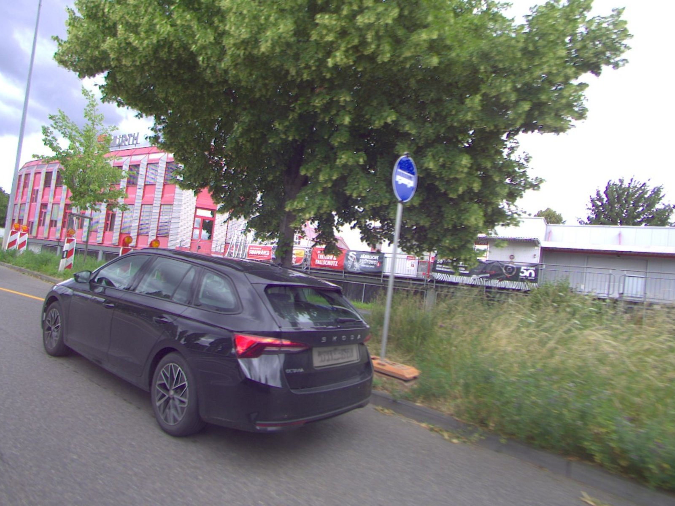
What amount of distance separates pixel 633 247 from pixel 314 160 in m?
32.9

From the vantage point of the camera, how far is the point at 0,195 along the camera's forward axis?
7481cm

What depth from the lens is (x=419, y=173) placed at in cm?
624

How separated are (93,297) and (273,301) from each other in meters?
2.54

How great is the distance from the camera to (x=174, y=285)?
13.8ft

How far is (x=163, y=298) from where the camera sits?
13.1 feet

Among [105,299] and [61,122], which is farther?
[61,122]

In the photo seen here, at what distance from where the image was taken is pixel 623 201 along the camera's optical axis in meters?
48.3

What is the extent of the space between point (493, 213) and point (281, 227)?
4142 mm

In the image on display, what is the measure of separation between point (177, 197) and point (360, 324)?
25.9 meters

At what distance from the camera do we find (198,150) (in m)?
9.74

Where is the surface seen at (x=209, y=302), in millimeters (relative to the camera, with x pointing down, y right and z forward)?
(393, -1049, 3379)

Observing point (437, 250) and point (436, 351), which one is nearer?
point (436, 351)

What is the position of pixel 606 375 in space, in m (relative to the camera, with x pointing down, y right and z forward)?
(1.17, 2.67, 4.21)

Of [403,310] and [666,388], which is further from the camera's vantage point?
[403,310]

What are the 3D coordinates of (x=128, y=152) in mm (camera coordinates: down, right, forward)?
(-7280, -15678, 30821)

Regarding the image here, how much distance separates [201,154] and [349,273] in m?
11.1

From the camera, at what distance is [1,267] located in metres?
14.1

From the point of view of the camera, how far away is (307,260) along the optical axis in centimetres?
2094

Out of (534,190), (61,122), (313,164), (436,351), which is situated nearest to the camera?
(436,351)

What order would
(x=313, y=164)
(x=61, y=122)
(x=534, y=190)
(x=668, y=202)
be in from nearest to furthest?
(x=313, y=164), (x=534, y=190), (x=61, y=122), (x=668, y=202)

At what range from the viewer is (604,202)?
4969 centimetres

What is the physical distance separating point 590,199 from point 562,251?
62.1ft
